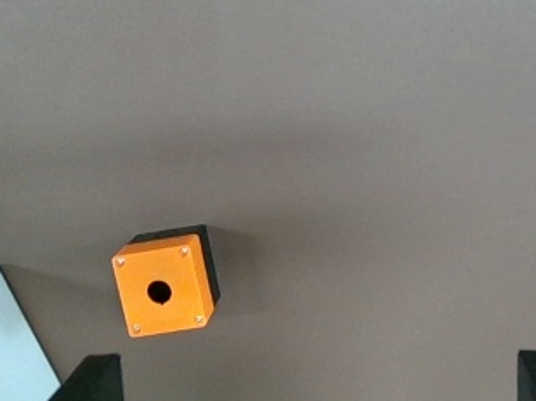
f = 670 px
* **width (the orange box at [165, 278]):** 9 cm
